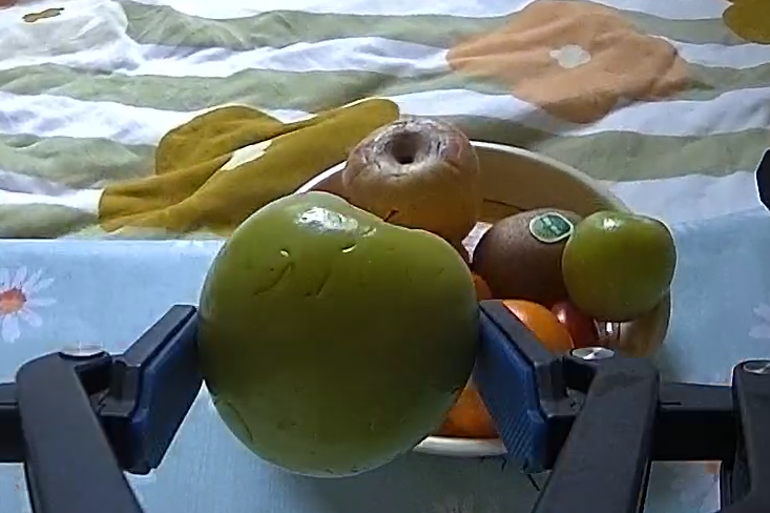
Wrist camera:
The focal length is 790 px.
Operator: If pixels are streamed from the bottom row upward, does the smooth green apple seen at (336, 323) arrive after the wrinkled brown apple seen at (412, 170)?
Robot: no
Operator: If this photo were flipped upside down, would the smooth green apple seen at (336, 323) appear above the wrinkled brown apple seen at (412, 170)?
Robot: yes
